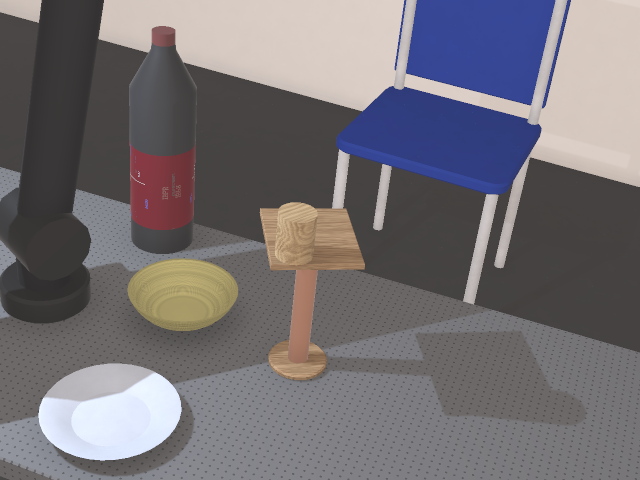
1. How far from the plate at <110, 411> is the surface at <299, 374>? Reply in plain English.
Around 0.224 meters.
2. whether the bottle at <162, 148> is farther from the viewer than the plate at <110, 411>
Yes
3. Find the difference in distance from the camera, the bowl at <182, 293> versus the surface at <92, 377>. Reply in plain English.
0.165 meters, approximately.
4. distance from camera to the cylinder at <296, 233>? Reply in plain English.
Roughly 0.996 meters.
5. I wonder if the surface at <299, 374> is further away from the camera than the surface at <631, 108>.
No
6. The surface at <270, 239> — depth? Reply in plain English.
Around 1.056 meters.
7. How far off is the surface at <109, 3> from whoever took this picture? Reply in plain English.
Close to 3.827 meters.
8. What depth does the camera see the surface at <61, 452> at? Reply in plain English.
About 1.011 meters.
